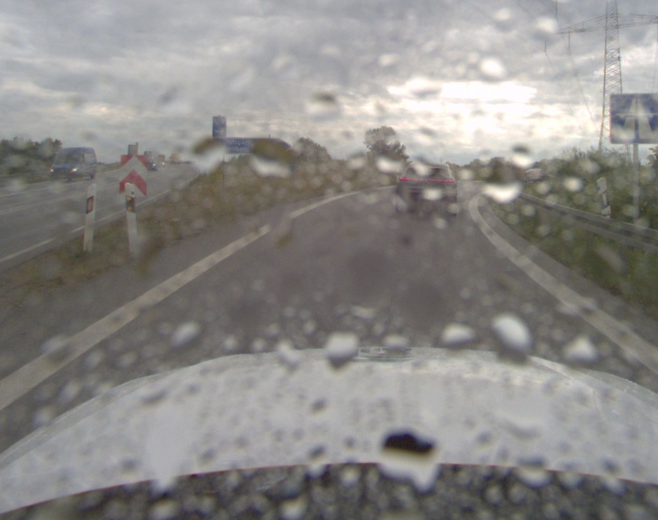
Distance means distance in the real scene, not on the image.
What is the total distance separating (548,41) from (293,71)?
1540 cm

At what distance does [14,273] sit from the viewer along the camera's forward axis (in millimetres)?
6915

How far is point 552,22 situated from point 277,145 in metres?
16.0

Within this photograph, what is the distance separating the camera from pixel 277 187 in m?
25.4

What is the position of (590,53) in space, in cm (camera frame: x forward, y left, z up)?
(720, -412, 316)

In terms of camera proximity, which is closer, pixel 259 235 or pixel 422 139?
pixel 259 235

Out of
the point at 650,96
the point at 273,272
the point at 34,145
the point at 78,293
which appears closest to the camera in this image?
the point at 78,293

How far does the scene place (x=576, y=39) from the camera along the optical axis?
23.7 ft

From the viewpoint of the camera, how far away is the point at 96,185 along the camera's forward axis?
9.27 metres

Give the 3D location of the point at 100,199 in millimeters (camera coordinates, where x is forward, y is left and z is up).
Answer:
(9307, 4047, 1114)

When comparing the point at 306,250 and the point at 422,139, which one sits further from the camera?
the point at 422,139

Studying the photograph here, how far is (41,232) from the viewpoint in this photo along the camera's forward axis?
8936mm

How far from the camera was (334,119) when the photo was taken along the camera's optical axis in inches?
880

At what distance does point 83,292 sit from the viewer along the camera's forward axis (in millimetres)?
6047

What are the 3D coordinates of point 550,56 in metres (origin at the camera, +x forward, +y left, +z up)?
(7.90, -3.80, 3.40)

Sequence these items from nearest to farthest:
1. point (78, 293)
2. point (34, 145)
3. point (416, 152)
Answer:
point (78, 293)
point (34, 145)
point (416, 152)

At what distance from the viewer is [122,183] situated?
9.28 metres

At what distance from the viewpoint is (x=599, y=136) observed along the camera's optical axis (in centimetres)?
799

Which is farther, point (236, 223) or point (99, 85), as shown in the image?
point (236, 223)

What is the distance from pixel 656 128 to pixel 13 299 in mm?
9336

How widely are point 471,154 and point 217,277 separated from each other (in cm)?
875

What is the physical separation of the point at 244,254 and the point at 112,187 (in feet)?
9.90

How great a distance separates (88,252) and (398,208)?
25.5 ft
